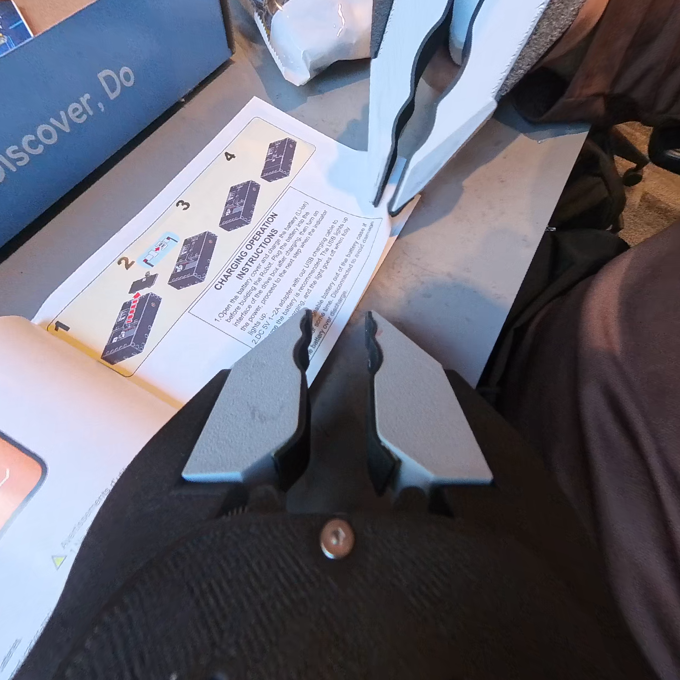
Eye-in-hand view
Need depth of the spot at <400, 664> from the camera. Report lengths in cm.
3.8 cm or so.
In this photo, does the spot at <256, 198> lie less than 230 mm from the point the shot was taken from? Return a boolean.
True
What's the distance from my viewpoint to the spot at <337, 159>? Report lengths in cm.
Estimated at 19.1 cm.
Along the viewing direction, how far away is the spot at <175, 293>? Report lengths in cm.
Approximately 15.0 cm.
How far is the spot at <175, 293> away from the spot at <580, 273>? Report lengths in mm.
Around 340 mm.
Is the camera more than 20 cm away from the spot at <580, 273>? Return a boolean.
True
